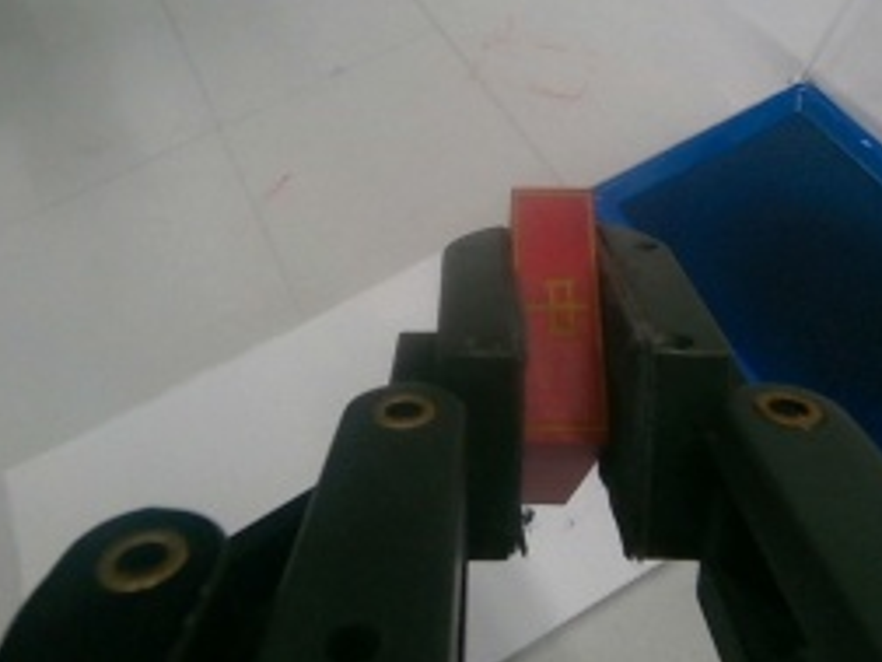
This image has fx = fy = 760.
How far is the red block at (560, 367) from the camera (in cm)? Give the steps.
True size ≈ 4.3 cm
Edges: (553, 189), (566, 500)
Size in pixels = √((566 - 553)² + (500 - 189)²) = 311 px
Depth = focal length · true size / size in pixels = 760 · 4.3 / 311 = 10.5 cm
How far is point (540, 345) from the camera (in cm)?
9.1
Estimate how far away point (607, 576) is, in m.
0.18
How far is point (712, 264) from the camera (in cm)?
20.4
